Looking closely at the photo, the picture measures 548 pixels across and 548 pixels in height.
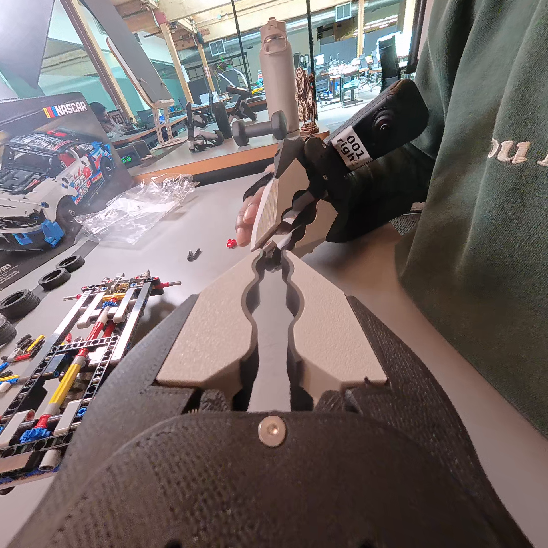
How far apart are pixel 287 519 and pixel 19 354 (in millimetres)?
397

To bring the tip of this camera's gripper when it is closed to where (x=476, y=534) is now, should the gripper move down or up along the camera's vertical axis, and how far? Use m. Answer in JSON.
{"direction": "down", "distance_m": 0.057}

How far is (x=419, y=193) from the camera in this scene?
335 millimetres

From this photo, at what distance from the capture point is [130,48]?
3.114ft

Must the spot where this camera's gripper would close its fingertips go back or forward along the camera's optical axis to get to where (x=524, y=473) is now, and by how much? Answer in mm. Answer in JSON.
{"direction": "back", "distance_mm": 24}

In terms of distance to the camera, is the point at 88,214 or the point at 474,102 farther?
the point at 88,214

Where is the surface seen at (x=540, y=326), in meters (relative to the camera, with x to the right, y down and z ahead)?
(0.160, 0.032, 0.138)

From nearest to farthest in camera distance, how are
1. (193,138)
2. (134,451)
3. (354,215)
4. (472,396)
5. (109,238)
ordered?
(134,451)
(472,396)
(354,215)
(109,238)
(193,138)

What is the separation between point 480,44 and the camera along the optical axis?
167mm

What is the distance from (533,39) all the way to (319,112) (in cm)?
567.6

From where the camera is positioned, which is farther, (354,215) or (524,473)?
(354,215)

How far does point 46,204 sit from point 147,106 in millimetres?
6026

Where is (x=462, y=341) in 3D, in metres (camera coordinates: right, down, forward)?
(0.147, 0.053, 0.179)

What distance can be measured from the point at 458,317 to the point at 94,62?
612.2 centimetres

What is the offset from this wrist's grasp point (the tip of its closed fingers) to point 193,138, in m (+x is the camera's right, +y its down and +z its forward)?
(-0.268, -0.439, 0.615)

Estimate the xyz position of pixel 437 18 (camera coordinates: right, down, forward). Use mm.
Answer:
(152, -237, 214)

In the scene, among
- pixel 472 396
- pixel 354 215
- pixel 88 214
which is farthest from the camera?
pixel 88 214

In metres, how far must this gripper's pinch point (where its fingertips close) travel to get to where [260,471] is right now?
0.12

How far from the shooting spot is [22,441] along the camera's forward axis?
142 mm

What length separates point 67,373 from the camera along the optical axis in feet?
0.59

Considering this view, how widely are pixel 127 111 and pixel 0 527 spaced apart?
5.76 meters

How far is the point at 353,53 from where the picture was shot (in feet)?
16.37

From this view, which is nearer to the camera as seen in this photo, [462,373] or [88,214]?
[462,373]

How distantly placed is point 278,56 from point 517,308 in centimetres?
74.6

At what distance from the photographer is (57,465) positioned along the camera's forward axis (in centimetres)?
13.8

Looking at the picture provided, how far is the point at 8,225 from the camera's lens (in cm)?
42.9

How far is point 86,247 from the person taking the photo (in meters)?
0.50
